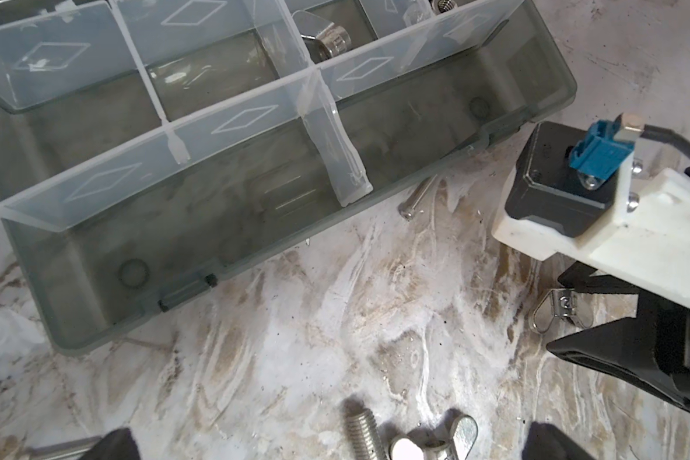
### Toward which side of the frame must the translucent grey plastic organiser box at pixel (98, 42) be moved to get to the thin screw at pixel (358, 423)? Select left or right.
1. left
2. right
2

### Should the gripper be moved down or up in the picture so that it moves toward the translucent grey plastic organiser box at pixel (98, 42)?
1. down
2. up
2

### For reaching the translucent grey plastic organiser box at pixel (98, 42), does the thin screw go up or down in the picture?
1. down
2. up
2

